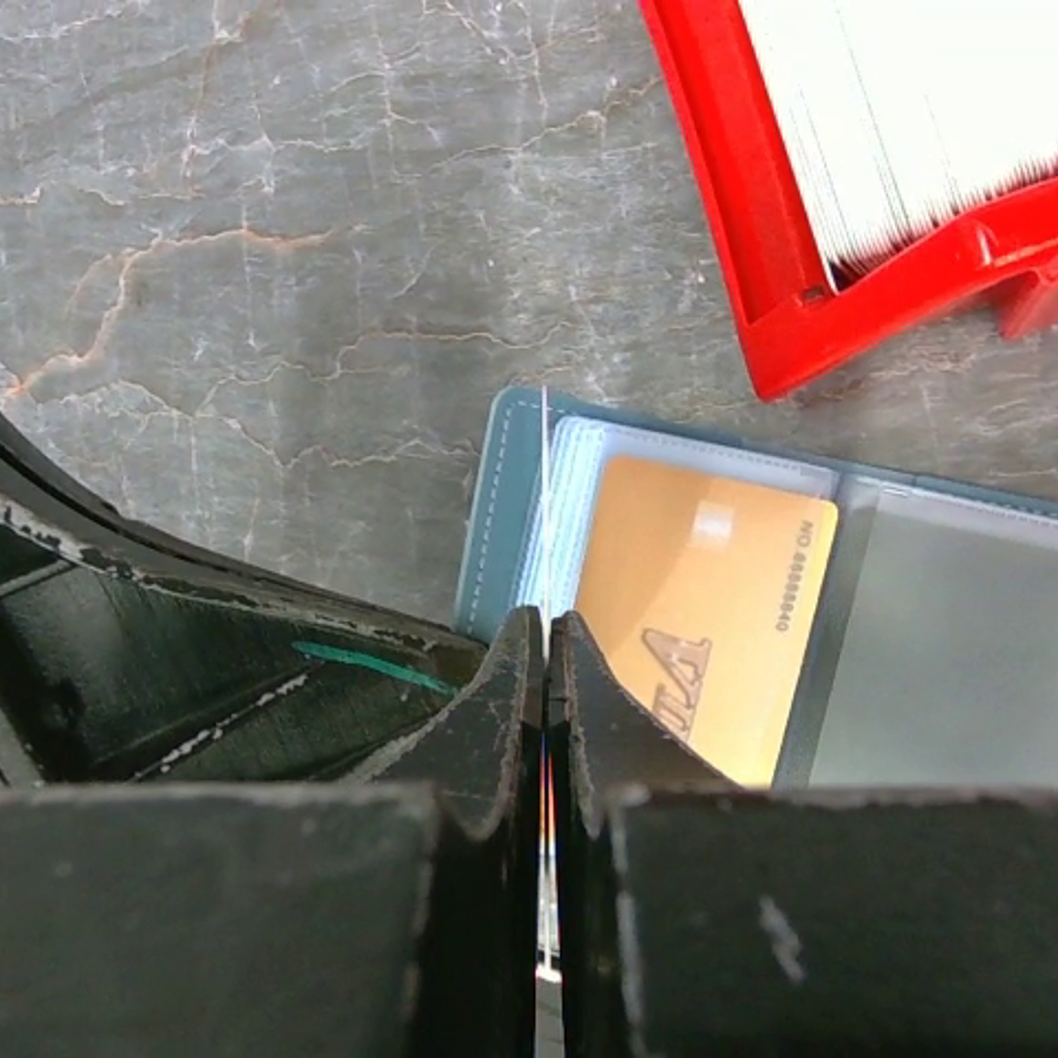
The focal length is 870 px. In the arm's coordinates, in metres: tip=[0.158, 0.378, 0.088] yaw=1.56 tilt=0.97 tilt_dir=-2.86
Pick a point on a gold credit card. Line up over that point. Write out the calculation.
Gold credit card: at (706, 567)
Spot straight below the gripper: (619, 617)
Offset right in the image ≈ 0.018 m
Offset up in the image ≈ 0.011 m
Image right, in the arm's axes = (cos(yaw), sin(yaw)) = (cos(1.56), sin(1.56)) = (0.011, 1.000)
Image up, in the arm's axes = (-sin(yaw), cos(yaw)) = (-1.000, 0.011)
Move = offset right * image right + offset up * image up = 0.018 * (0.011, 1.000) + 0.011 * (-1.000, 0.011) = (-0.011, 0.018) m
Target = tip + move = (0.158, 0.378) + (-0.011, 0.018) = (0.147, 0.396) m
Distance to move = sqrt((-0.011)^2 + 0.018^2) = 0.021 m
Lined up before the move (within 0.02 m)? 0.021 >= 0.02, so no
